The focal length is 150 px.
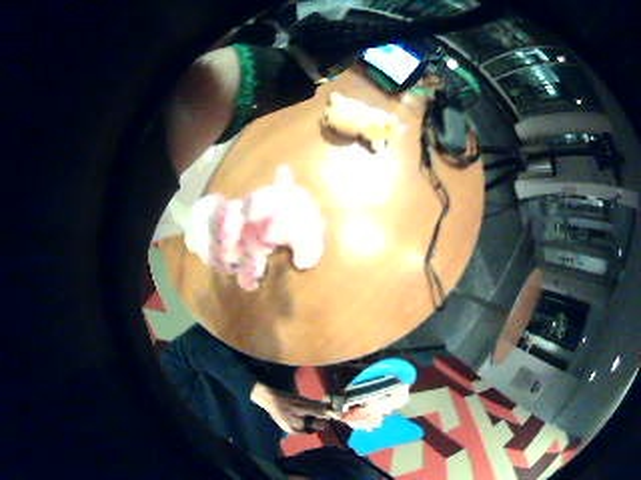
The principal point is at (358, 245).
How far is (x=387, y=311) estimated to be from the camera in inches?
10.34

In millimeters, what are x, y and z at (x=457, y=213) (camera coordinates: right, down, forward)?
(211, -70, 283)

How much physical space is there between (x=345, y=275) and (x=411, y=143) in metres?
0.27

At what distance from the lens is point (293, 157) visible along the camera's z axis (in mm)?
197

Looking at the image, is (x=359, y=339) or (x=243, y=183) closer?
(x=243, y=183)

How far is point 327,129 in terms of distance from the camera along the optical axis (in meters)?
0.20

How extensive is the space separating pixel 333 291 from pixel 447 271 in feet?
0.78

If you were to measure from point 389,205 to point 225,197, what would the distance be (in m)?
0.26

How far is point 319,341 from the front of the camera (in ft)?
0.79

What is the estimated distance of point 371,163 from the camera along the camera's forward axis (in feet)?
0.75

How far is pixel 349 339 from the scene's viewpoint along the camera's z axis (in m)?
0.25

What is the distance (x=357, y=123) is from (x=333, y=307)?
29.3 centimetres

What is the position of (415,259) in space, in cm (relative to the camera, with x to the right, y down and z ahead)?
(10.4, 2.5, 26.6)

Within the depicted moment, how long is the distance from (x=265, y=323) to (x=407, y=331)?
0.895 ft

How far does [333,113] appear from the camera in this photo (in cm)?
17.4

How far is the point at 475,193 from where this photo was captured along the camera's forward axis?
29.3cm

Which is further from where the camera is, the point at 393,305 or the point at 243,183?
the point at 393,305

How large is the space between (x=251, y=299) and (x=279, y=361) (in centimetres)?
14.3

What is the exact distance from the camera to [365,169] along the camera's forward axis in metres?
0.23

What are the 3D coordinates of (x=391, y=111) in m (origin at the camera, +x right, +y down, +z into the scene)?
(0.063, -0.259, 0.222)
